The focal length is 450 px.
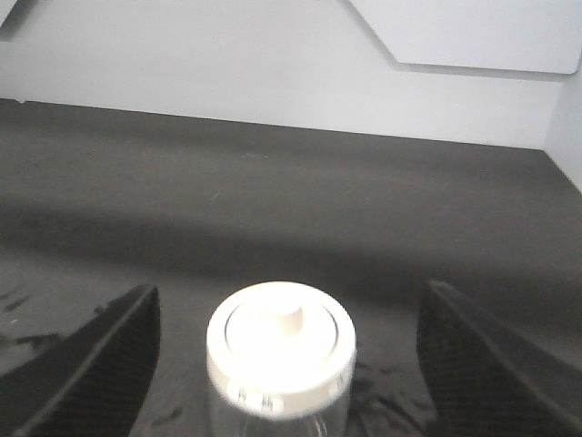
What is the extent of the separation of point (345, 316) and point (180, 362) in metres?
0.142

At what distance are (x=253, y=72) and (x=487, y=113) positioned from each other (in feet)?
1.318

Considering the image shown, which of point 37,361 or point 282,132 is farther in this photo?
point 282,132

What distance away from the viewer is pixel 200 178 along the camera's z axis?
2.000 feet

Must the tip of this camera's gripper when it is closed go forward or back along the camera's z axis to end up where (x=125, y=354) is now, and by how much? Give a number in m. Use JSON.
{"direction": "back", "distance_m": 0.028}

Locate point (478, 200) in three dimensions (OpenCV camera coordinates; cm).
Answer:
(23.9, -0.6, 58.4)

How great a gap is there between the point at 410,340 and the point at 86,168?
1.608 ft

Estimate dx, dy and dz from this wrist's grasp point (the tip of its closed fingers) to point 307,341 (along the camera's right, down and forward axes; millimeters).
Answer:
(7, 42, 116)

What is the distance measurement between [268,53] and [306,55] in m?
0.065

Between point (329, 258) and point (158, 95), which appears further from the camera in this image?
point (158, 95)

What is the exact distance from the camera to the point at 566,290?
42.1 centimetres

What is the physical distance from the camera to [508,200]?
587 mm

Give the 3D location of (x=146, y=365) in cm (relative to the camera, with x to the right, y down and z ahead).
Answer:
(-3.4, 3.7, 10.5)

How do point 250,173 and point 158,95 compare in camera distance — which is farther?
point 158,95

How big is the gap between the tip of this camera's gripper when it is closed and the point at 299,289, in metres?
0.145

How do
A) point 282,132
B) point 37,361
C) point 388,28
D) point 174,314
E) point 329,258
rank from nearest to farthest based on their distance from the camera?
point 37,361
point 174,314
point 329,258
point 388,28
point 282,132

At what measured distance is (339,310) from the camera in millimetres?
260

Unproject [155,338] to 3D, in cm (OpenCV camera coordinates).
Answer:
(-3.4, 3.3, 11.2)

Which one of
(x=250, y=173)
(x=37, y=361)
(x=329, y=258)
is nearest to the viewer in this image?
(x=37, y=361)

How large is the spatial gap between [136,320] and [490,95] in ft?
2.468

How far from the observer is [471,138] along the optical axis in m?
0.774

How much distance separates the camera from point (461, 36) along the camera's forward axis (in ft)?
2.241

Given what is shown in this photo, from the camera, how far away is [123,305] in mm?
103

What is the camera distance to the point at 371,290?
0.412 m

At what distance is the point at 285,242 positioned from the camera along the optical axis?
1.565ft

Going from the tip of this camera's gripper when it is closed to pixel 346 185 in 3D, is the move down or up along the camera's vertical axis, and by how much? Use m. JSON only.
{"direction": "up", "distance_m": 0.057}

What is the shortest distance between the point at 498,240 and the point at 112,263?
40.4 cm
